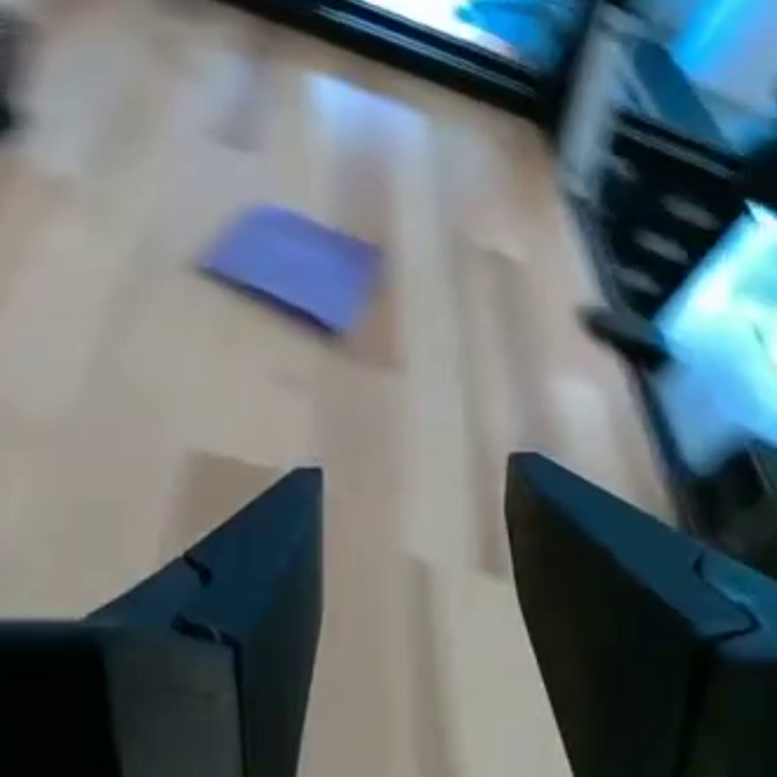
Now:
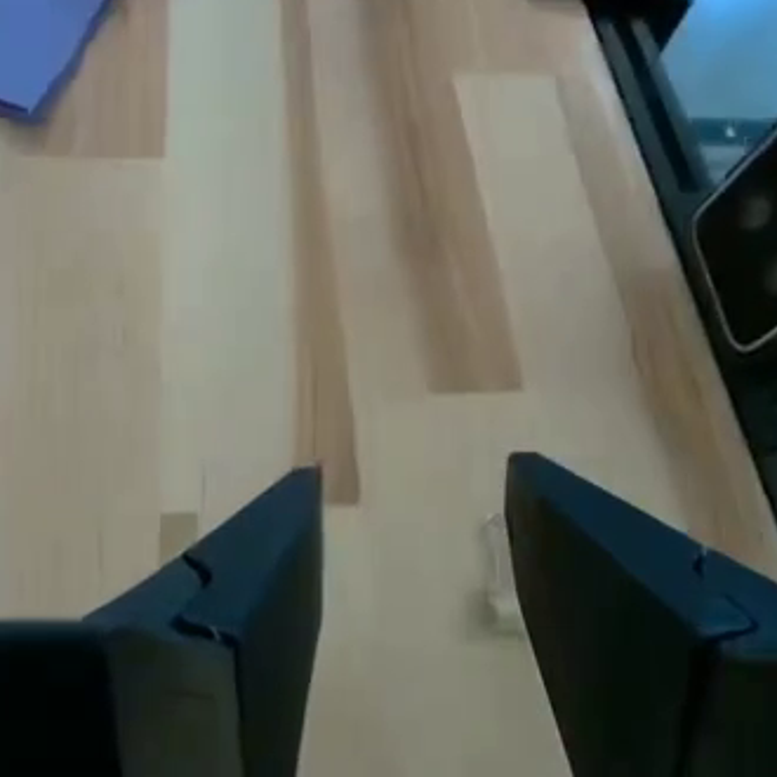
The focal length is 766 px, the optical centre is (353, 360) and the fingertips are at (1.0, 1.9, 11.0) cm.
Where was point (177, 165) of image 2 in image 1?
[410, 384]
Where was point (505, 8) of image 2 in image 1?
[572, 339]
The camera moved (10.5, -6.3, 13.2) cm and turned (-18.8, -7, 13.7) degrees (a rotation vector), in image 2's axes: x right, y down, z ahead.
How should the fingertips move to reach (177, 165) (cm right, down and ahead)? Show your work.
Match in image 1: (410, 384)
Lens distortion: small
With the camera's turn undone = (410, 384) rotated by (18.8, 7, -13.7) degrees = (483, 99)
Shift in x = 483 - 177 = 306 px
Pixels from centre = 483 - 353 = 130 px
Depth = (focal length × move right - pixels from centre × move ahead) / shift = (766 × 10.5 - 130 × 13.2) / 306 = (8043 - 1716) / 306 = 6327 / 306 = 20.7 cm
Right of the camera = (x - centre x) × depth / focal length = (177 - 353) × 20.7 / 766 = -4.8 cm
Down from the camera = (y - centre y) × depth / focal length = (165 - 360) × 20.7 / 766 = -5.3 cm
Offset = (right, down, depth) - fingertips = (-4.8, -5.3, 20.7) - (1.0, 1.9, 11.0) = (-5.8, -7.2, 9.7) cm
Would the fingertips close on that exact spot? no
